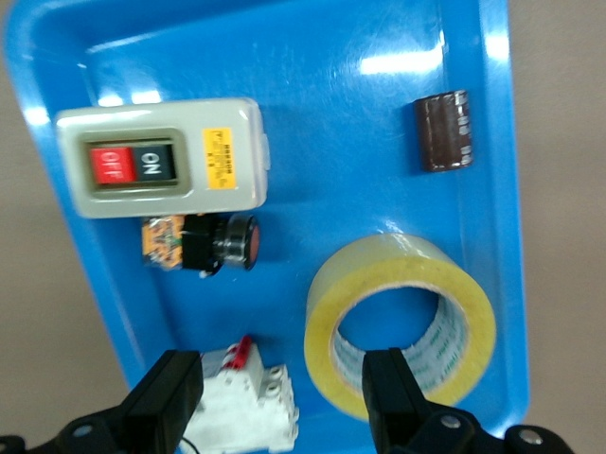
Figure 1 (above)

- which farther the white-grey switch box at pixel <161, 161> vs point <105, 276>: point <105, 276>
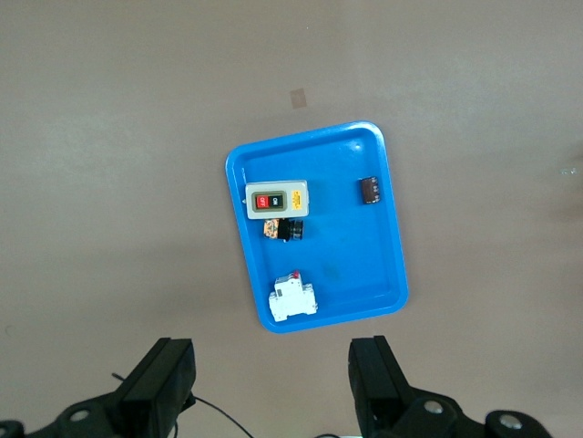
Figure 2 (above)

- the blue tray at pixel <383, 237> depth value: 616 mm
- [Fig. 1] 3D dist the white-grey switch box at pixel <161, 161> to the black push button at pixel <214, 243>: 58 mm
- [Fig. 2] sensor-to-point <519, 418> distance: 124 mm
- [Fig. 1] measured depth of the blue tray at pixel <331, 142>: 230 mm
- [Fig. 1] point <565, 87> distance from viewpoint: 221 mm
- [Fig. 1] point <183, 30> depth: 215 mm
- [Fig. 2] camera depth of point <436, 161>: 600 mm
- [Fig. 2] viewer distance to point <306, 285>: 625 mm
